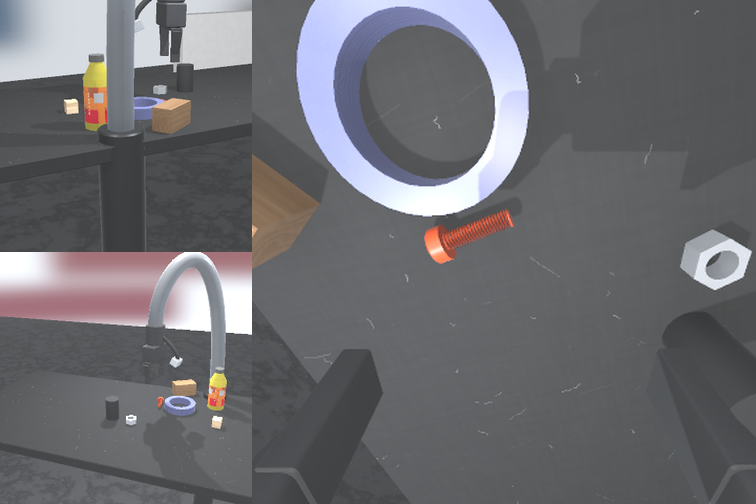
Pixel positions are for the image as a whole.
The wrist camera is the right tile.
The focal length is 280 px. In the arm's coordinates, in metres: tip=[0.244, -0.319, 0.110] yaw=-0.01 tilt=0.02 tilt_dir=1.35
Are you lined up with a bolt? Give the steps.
Bolt: at (466, 234)
Where the gripper would land: (513, 240)
Gap right in the image ≈ -0.029 m
Gap up in the image ≈ 0.011 m
Image right, in the arm's axes = (cos(yaw), sin(yaw)) = (cos(-0.01), sin(-0.01)) = (1.000, -0.010)
Image up, in the arm's axes = (-sin(yaw), cos(yaw)) = (0.010, 1.000)
Move = gap right · image right + gap up · image up = -0.029 · (1.000, -0.010) + 0.011 · (0.010, 1.000) = (-0.029, 0.011) m
Target = tip + move = (0.244, -0.319) + (-0.029, 0.011) = (0.215, -0.308) m
Distance to move = √((-0.029)² + 0.011²) = 0.031 m
Lined up (within 0.02 m)? 0.031 ≥ 0.02, so no
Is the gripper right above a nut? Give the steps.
Nut: at (721, 266)
Where the gripper would land: (513, 240)
Gap right in the image ≈ 0.141 m
Gap up in the image ≈ -0.017 m
Image right, in the arm's axes = (cos(yaw), sin(yaw)) = (cos(-0.01), sin(-0.01)) = (1.000, -0.010)
Image up, in the arm's axes = (-sin(yaw), cos(yaw)) = (0.010, 1.000)
Move = gap right · image right + gap up · image up = 0.141 · (1.000, -0.010) + (-0.017) · (0.010, 1.000) = (0.141, -0.018) m
Target = tip + move = (0.244, -0.319) + (0.141, -0.018) = (0.385, -0.337) m
Distance to move = √(0.141² + (-0.018)²) = 0.142 m
Lined up (within 0.02 m)? 0.142 ≥ 0.02, so no
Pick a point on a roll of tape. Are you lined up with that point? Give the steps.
Roll of tape: at (340, 114)
Where the gripper would land: (513, 240)
Gap right in the image ≈ -0.085 m
Gap up in the image ≈ 0.075 m
Image right, in the arm's axes = (cos(yaw), sin(yaw)) = (cos(-0.01), sin(-0.01)) = (1.000, -0.010)
Image up, in the arm's axes = (-sin(yaw), cos(yaw)) = (0.010, 1.000)
Move = gap right · image right + gap up · image up = -0.085 · (1.000, -0.010) + 0.075 · (0.010, 1.000) = (-0.084, 0.076) m
Target = tip + move = (0.244, -0.319) + (-0.084, 0.076) = (0.160, -0.243) m
Distance to move = √((-0.084)² + 0.076²) = 0.113 m
Lined up (within 0.02 m)? 0.113 ≥ 0.02, so no
